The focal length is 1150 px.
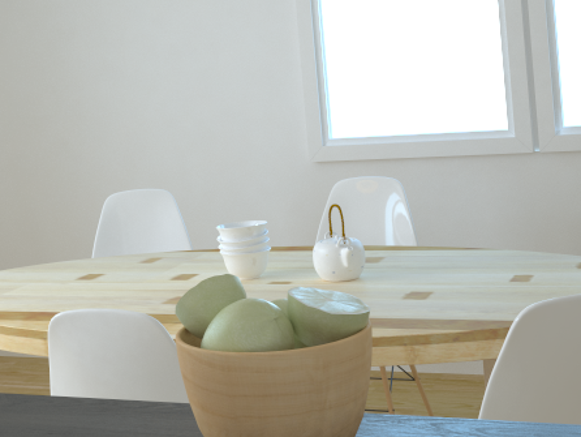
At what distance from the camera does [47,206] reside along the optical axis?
5.48 metres

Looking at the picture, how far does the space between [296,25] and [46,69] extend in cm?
128

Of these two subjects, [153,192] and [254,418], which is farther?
[153,192]

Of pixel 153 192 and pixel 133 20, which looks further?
pixel 133 20

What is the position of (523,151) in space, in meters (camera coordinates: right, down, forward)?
(0.91, -0.27, 4.61)

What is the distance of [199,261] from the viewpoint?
374 centimetres

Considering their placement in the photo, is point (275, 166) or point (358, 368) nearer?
point (358, 368)

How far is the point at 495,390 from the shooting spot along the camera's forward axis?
86.3 inches

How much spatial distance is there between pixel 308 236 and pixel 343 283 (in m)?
1.80

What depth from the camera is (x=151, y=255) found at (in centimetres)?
394

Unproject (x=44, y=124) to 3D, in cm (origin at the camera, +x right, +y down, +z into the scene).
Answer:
(-117, -44, 542)

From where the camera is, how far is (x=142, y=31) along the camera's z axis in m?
5.16

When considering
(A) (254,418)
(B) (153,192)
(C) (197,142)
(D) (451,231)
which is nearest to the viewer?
(A) (254,418)

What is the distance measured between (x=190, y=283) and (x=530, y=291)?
979 millimetres

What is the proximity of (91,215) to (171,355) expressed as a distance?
3.21 metres

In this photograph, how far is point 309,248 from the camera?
384cm

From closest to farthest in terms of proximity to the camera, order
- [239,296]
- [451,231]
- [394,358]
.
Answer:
[239,296] < [394,358] < [451,231]

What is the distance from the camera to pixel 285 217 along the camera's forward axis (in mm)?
5059

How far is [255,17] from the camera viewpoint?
16.3ft

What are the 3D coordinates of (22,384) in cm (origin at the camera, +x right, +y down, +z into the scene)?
(-120, 74, 518)

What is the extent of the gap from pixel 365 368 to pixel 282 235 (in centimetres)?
389

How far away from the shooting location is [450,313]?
281cm

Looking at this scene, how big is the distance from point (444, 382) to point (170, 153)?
5.08 ft
